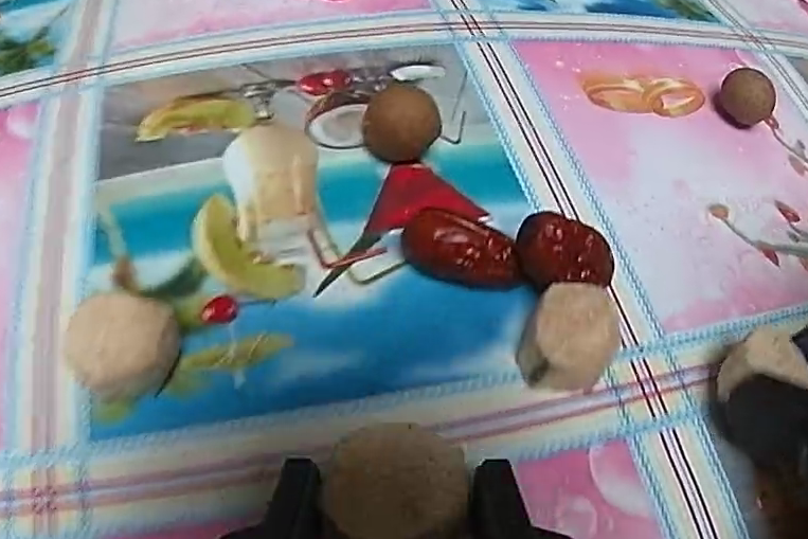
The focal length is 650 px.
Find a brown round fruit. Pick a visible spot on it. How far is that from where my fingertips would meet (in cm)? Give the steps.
Where the fingertips would meet: at (391, 487), depth ≈ 13.1 cm
Brown round fruit: at (401, 119), depth ≈ 16.5 cm
Ahead = object depth - fingertip depth = 16.5 - 13.1 = 3.4 cm
Right of the fingertips ≈ 0.3 cm
Down from the fingertips ≈ -8.7 cm
Straight-line distance = sqrt(ahead^2 + right^2 + down^2) = sqrt(3.4^2 + 0.3^2 + (-8.7)^2) = 9.3 cm
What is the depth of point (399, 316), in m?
0.152
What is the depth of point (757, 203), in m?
0.186
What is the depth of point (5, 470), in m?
0.123
